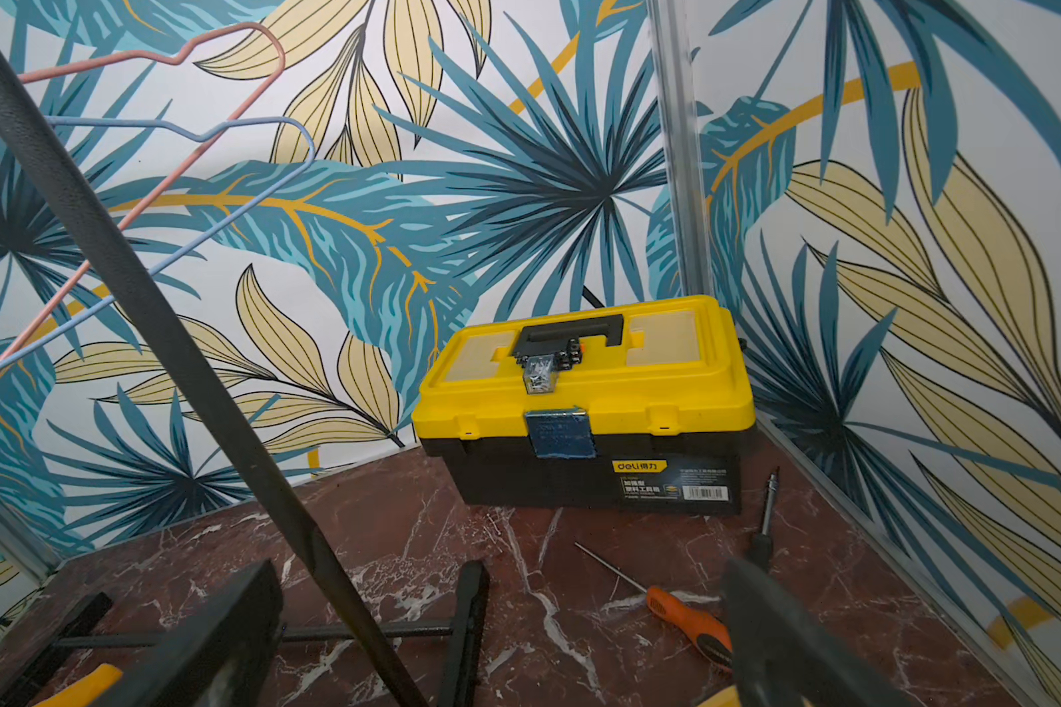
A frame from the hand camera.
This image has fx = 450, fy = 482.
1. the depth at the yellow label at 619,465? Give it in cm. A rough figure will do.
48 centimetres
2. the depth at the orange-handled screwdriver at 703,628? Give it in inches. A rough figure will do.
15 inches
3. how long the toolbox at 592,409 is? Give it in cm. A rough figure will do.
34 centimetres
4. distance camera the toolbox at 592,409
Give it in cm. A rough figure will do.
44 centimetres
